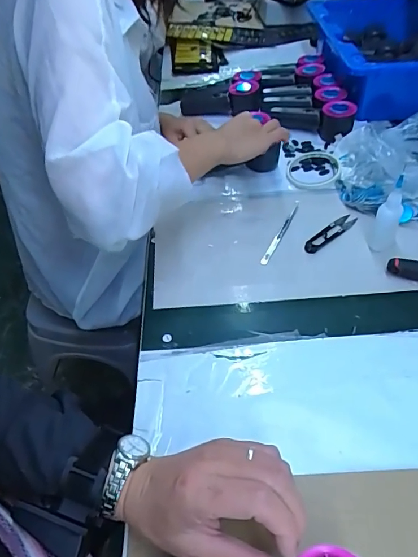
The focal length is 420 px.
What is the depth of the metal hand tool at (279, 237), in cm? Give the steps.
Opposite edges: (298, 202), (262, 265)
Physical size across the line of sight ~ 10.4 cm
Apparent size = sqrt((298 - 262)**2 + (265 - 202)**2) = 73 px
Depth = focal length * physical size / apparent size = 420 * 10.4 / 73 = 59.8 cm
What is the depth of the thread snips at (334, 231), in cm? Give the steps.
Opposite edges: (305, 251), (355, 217)
Physical size across the line of sight ~ 8.6 cm
Apparent size = sqrt((355 - 305)**2 + (251 - 217)**2) = 60 px
Depth = focal length * physical size / apparent size = 420 * 8.6 / 60 = 60.2 cm
